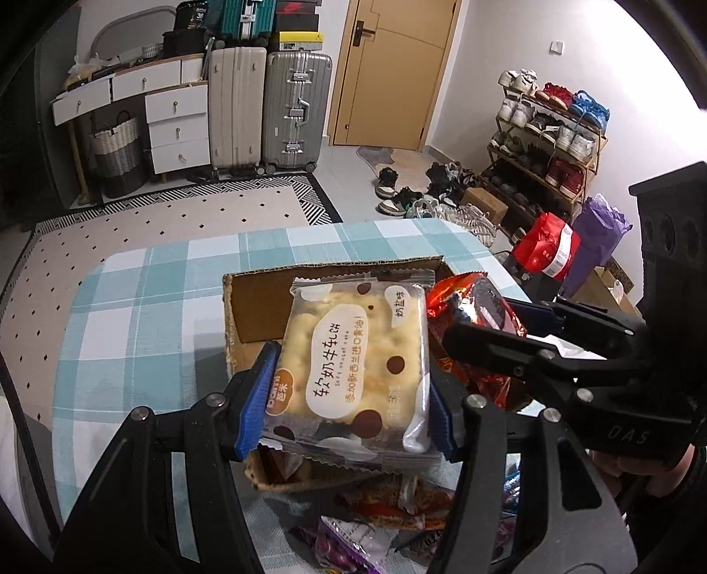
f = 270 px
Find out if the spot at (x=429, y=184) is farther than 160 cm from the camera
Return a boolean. True
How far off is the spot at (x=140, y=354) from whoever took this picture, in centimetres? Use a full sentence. The spot at (x=140, y=354) lies at roughly 26.1 cm from the camera.
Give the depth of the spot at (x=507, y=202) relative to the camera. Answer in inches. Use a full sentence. The spot at (x=507, y=202) appears at a camera distance of 72.6 in.
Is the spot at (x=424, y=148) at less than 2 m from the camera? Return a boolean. False
